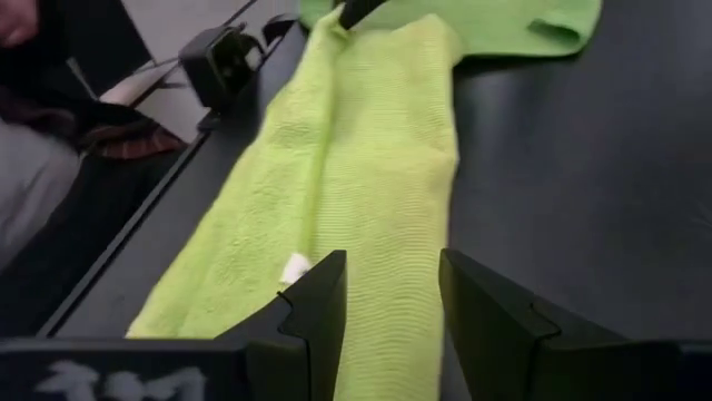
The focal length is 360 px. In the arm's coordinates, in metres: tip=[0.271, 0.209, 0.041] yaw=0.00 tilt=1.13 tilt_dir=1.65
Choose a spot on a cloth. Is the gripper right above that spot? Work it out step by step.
Cloth: pixel (337, 184)
Going straight down, the gripper lands at: (404, 334)
Gap right in the image ≈ -0.032 m
Gap up in the image ≈ 0.092 m
Image right, in the arm's axes = (cos(yaw), sin(yaw)) = (cos(0.00), sin(0.00)) = (1.000, 0.000)
Image up, in the arm's axes = (-sin(yaw), cos(yaw)) = (0.000, 1.000)
Move = gap right * image right + gap up * image up = -0.032 * (1.000, 0.000) + 0.092 * (0.000, 1.000) = (-0.032, 0.092) m
Target = tip + move = (0.271, 0.209) + (-0.032, 0.092) = (0.239, 0.301) m
Distance to move = sqrt((-0.032)^2 + 0.092^2) = 0.097 m
Lined up (within 0.02 m)? 0.097 >= 0.02, so no
